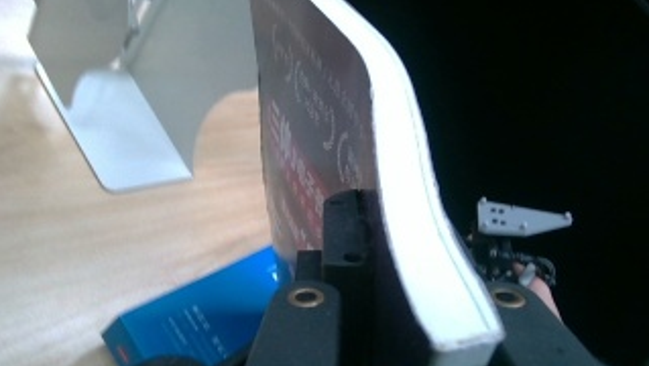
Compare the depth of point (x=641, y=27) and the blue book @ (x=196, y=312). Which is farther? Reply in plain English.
Point (x=641, y=27) lies farther out.
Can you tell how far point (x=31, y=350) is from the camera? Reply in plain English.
Its depth is about 10.0 inches.
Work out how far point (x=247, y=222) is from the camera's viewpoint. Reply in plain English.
Somewhere near 16.8 inches.
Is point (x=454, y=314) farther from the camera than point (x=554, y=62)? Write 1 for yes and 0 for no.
0
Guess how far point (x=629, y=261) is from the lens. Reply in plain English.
The camera is 40.8 inches from point (x=629, y=261).
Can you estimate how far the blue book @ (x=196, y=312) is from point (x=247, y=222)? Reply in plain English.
I'd say 6.1 inches.
